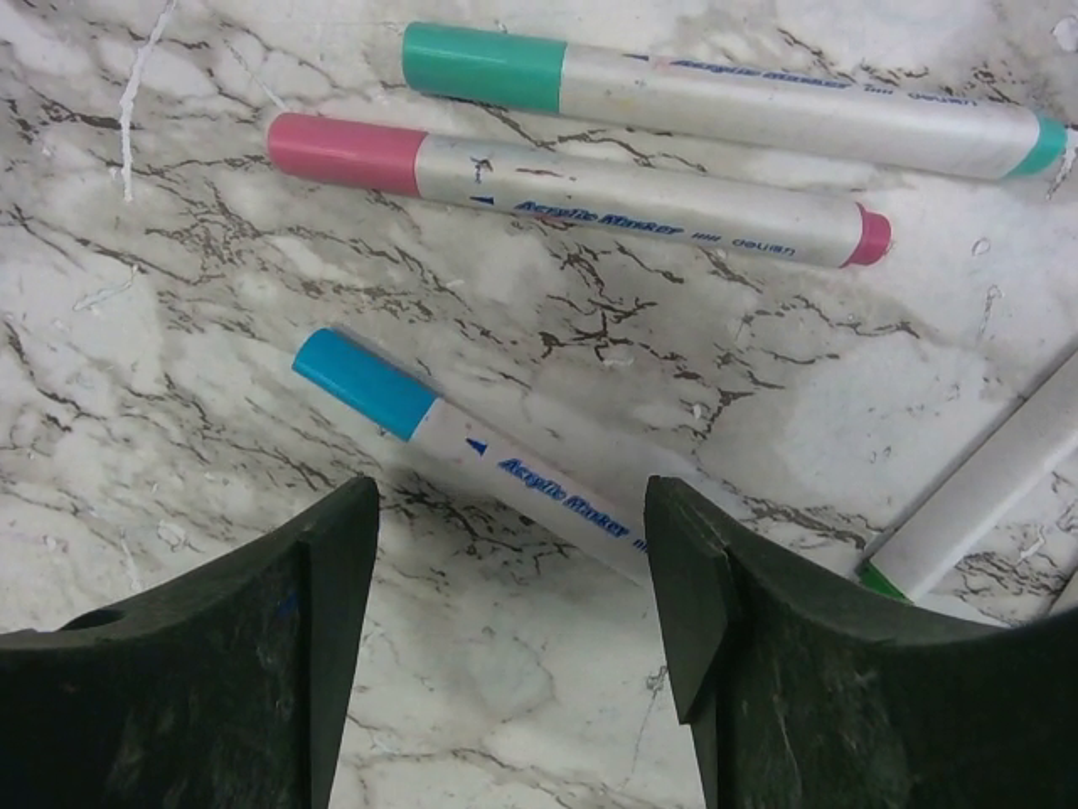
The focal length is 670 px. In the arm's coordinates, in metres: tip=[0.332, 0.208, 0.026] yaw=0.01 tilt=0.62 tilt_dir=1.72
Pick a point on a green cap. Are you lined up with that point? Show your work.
Green cap: pixel (462, 63)
Where the gripper would land if lowered vertically: (514, 481)
Offset right in the picture: about -0.007 m
Offset up in the picture: about 0.086 m
Picture right, in the arm's axes = (cos(yaw), sin(yaw)) = (cos(0.01), sin(0.01)) = (1.000, 0.010)
Picture up, in the arm's axes = (-sin(yaw), cos(yaw)) = (-0.010, 1.000)
Move = offset right * picture right + offset up * picture up = -0.007 * (1.000, 0.010) + 0.086 * (-0.010, 1.000) = (-0.008, 0.086) m
Goal = tip + move = (0.332, 0.208) + (-0.008, 0.086) = (0.324, 0.294) m
Length of the move = sqrt((-0.008)^2 + 0.086^2) = 0.086 m
Lined up (within 0.02 m)? 0.086 >= 0.02, so no
